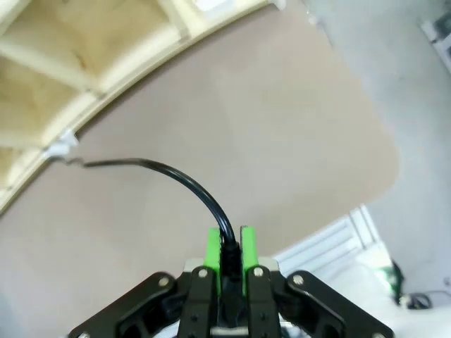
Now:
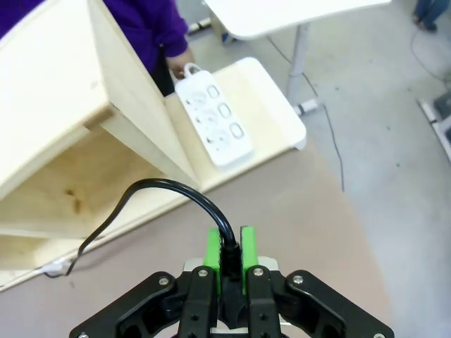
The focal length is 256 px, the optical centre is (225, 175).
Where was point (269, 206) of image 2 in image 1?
[256, 52]
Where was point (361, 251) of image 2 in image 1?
[352, 90]
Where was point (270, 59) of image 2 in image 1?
out of view
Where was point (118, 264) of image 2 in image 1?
[121, 127]
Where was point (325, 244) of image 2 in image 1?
[314, 82]
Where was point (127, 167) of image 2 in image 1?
[127, 34]
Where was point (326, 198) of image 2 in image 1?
[310, 44]
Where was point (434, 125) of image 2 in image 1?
[434, 45]
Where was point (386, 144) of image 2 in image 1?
[387, 58]
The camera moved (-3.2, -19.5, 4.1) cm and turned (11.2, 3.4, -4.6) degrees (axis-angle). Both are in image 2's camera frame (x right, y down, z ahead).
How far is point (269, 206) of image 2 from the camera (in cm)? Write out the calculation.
Same point in image 1: (256, 52)
Lens distortion: too large to triangulate
Depth ≈ 45.0 cm
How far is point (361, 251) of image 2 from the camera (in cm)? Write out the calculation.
Same point in image 1: (352, 90)
Lens distortion: too large to triangulate
Depth ≈ 41.1 cm
